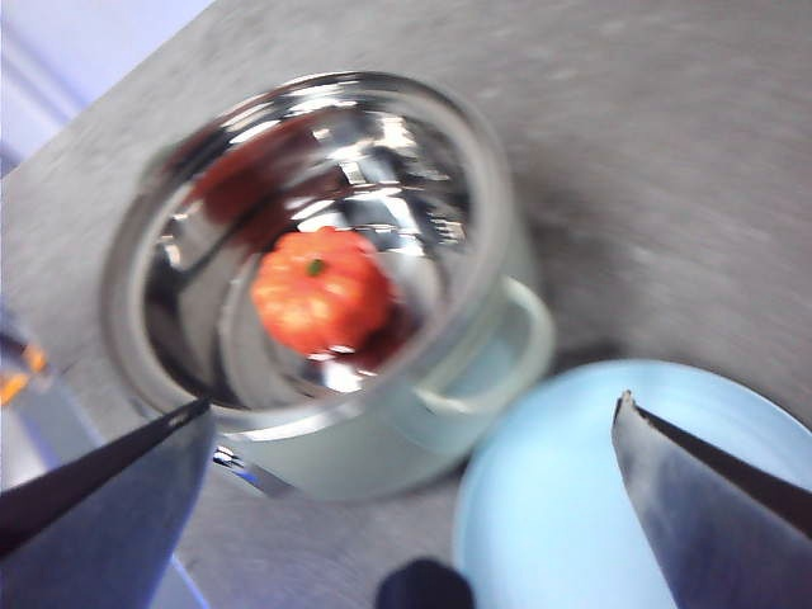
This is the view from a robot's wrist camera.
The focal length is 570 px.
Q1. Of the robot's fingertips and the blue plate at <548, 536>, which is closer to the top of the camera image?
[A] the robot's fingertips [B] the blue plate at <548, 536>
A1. [A] the robot's fingertips

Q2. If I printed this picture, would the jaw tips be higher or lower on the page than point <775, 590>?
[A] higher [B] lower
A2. [A] higher

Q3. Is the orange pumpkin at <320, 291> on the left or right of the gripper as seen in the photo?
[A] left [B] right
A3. [A] left

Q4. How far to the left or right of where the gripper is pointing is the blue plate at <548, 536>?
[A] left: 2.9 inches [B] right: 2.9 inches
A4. [B] right: 2.9 inches

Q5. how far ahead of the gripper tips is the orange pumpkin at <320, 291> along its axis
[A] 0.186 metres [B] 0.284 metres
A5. [A] 0.186 metres

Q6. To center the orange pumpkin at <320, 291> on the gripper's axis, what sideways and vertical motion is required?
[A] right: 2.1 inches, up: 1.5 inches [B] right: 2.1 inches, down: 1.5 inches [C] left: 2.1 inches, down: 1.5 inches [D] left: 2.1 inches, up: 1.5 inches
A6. [C] left: 2.1 inches, down: 1.5 inches

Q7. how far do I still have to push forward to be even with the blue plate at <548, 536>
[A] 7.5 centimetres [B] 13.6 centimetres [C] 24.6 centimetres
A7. [B] 13.6 centimetres

